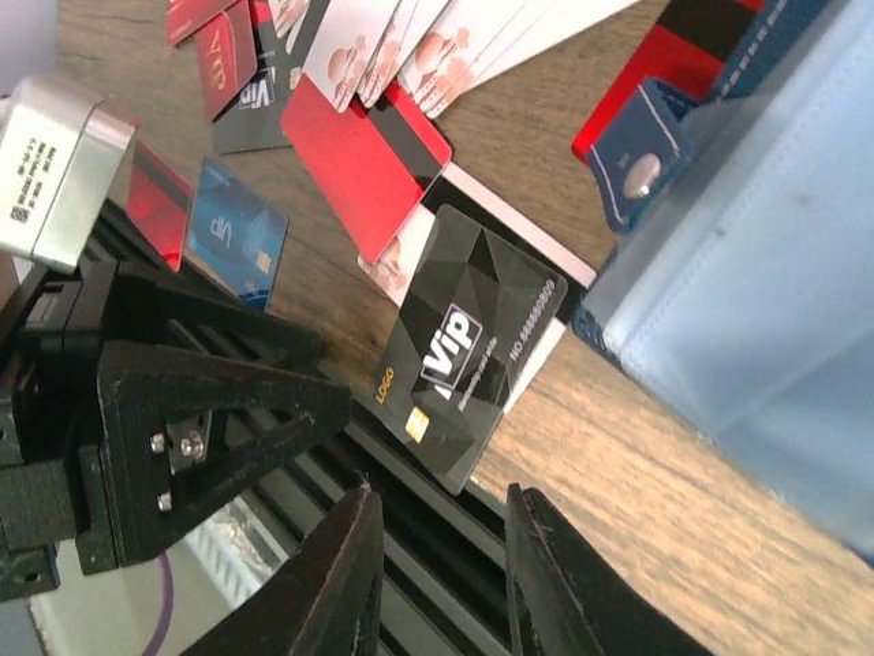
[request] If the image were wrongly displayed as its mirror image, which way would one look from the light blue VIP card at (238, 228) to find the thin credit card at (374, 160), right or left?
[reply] left
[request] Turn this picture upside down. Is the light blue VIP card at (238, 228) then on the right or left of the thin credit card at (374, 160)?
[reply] right
